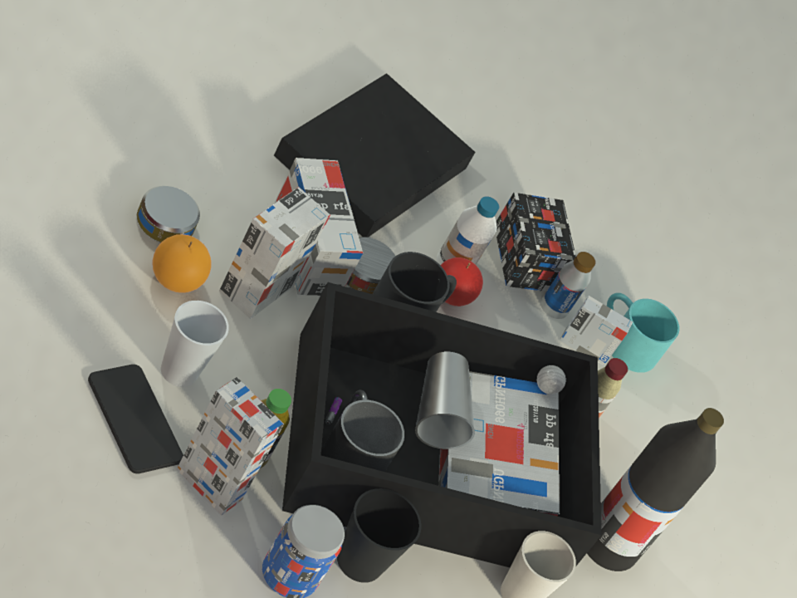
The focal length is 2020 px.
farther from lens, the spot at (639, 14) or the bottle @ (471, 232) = the spot at (639, 14)
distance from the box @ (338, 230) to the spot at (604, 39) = 0.86 metres
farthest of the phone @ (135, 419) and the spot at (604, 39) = the spot at (604, 39)
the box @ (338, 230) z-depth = 2.83 metres
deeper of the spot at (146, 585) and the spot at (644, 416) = the spot at (644, 416)
